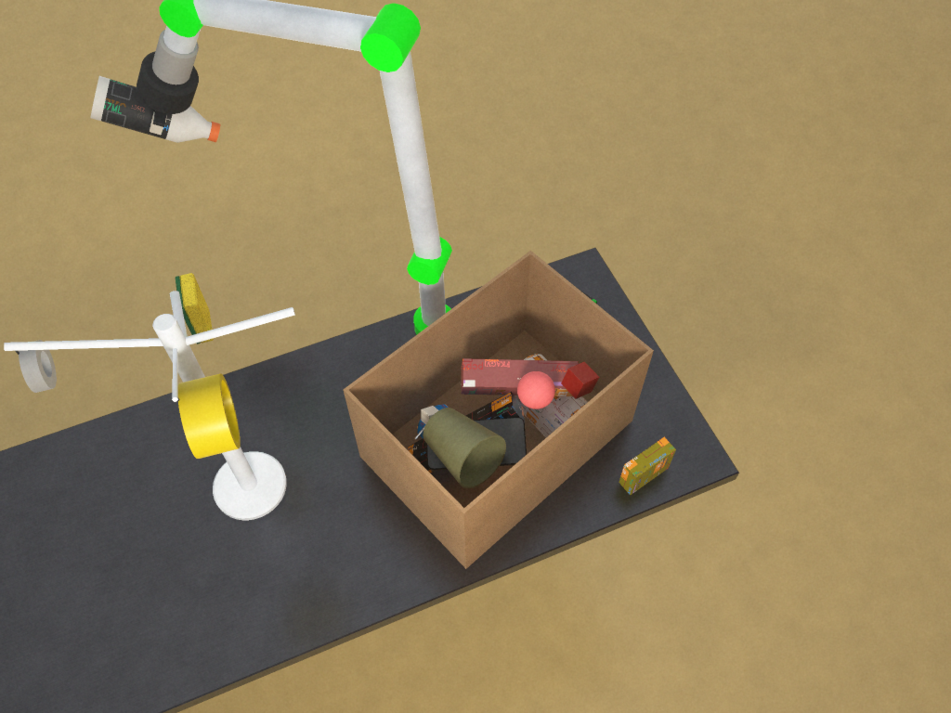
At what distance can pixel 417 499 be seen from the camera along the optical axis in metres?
1.34

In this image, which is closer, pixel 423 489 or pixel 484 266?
pixel 423 489

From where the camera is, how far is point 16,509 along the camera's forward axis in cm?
142.8

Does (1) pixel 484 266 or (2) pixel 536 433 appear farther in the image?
(1) pixel 484 266

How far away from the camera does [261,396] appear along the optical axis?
1.54m

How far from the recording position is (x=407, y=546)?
1392 mm

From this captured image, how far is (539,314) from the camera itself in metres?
1.52

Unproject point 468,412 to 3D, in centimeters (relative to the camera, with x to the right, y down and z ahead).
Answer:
(-1.2, 9.5, 151.5)

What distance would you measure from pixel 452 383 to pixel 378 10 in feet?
7.16

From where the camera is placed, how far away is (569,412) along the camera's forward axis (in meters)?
1.41

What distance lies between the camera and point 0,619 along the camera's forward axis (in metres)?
1.33

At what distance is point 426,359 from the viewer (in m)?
1.40

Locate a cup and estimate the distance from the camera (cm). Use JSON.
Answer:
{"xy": [459, 442], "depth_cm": 124.7}

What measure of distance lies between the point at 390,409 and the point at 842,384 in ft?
4.86

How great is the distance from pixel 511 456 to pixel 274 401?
453mm

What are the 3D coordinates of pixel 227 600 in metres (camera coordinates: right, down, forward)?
(-0.374, 0.368, 1.347)

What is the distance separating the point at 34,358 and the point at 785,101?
2641 mm
